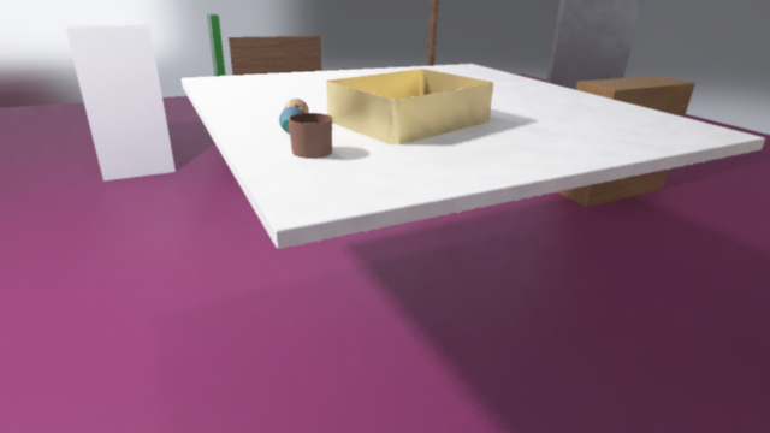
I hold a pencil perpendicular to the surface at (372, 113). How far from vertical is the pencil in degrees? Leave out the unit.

90

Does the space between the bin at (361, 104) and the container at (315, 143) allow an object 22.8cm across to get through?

No.

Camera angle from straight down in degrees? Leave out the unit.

64

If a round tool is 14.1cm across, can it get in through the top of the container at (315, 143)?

No.

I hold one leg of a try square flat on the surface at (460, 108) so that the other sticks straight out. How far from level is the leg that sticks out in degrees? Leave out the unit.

0

